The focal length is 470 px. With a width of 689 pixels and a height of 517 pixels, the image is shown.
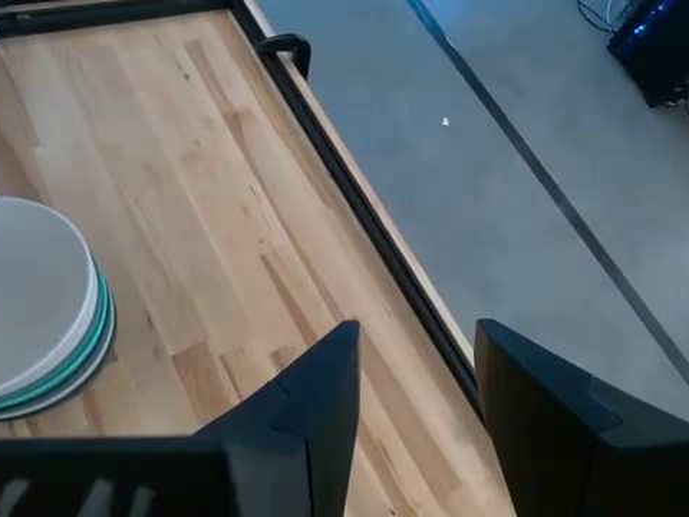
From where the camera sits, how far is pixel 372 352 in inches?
22.04

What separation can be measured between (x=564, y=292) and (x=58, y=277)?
5.669 ft

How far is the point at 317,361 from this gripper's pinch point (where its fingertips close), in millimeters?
34

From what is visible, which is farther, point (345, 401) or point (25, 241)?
point (25, 241)

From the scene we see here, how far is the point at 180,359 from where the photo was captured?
510mm

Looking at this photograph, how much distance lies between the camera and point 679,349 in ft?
5.696

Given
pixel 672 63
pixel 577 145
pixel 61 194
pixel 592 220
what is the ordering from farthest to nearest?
pixel 672 63
pixel 577 145
pixel 592 220
pixel 61 194

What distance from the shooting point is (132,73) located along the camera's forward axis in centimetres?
65.3

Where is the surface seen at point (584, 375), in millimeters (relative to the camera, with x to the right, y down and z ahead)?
(39, 19, 73)

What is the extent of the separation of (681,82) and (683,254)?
988mm

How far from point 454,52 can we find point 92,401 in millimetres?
2217

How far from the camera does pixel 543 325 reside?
5.391 ft

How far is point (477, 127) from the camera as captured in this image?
2032 mm

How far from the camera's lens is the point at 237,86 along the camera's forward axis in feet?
2.250

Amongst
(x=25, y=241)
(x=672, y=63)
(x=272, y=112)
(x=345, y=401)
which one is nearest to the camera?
(x=345, y=401)

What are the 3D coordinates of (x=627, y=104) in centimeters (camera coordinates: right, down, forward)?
(149.8, -81.7, 236.3)

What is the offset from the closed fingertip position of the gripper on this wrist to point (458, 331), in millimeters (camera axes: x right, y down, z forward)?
(127, 73, 479)

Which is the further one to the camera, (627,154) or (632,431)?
(627,154)

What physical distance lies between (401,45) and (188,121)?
70.30 inches

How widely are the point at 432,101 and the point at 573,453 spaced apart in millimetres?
2137

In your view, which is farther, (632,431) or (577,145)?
(577,145)

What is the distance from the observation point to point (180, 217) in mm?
579

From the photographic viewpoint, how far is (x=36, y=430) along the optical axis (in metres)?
0.455

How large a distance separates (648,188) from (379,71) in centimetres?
137.0

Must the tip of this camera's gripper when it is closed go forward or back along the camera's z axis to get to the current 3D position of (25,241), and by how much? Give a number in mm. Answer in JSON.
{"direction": "forward", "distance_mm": 269}

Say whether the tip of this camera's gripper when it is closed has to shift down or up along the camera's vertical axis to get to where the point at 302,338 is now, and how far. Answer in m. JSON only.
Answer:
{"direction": "down", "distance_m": 0.073}

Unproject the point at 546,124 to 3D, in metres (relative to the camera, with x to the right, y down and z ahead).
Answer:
(0.953, -0.634, 2.146)
